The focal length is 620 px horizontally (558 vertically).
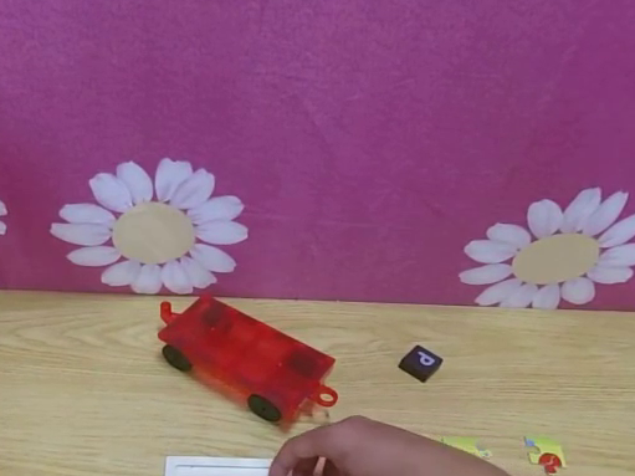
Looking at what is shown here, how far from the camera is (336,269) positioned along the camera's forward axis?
656 millimetres

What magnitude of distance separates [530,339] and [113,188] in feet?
1.49

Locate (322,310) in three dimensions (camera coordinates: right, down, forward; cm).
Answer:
(0.4, 8.6, 66.9)

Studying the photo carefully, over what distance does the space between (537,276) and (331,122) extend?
30.5cm

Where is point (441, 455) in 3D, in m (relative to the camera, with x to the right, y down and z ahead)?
(0.079, 0.156, 0.409)

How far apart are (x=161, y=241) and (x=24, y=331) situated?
0.570ft

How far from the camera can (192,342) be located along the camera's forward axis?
1.843 ft

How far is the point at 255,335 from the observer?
1.917ft

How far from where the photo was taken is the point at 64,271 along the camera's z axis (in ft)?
1.99

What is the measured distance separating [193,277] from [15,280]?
0.19m

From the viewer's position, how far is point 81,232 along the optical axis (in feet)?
1.84

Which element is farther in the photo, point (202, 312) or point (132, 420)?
point (202, 312)

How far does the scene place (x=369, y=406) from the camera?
58.4 cm

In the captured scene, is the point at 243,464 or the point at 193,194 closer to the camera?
the point at 243,464

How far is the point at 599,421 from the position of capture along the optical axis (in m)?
0.61

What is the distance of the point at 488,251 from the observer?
2.149 feet

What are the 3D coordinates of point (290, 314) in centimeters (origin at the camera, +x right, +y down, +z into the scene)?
(-2.9, 8.9, 65.6)

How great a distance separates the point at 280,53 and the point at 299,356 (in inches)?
11.24

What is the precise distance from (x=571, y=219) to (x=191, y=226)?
352 mm

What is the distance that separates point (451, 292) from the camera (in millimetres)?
695
